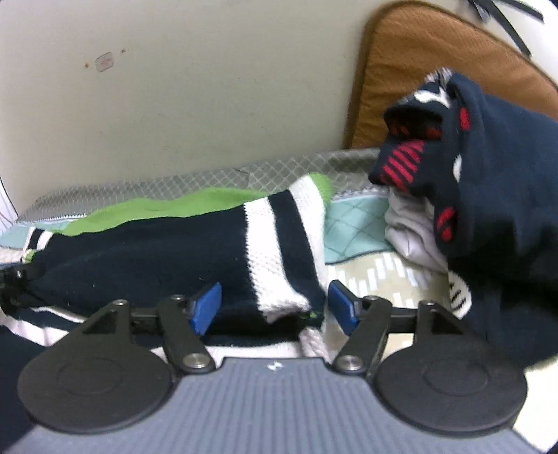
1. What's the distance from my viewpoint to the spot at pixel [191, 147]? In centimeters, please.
40.1
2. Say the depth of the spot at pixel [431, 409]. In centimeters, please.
3.5
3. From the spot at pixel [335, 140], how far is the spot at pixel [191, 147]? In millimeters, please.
229
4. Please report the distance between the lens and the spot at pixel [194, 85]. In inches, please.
13.3
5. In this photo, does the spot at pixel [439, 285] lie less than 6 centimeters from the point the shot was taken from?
no
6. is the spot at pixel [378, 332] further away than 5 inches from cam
no
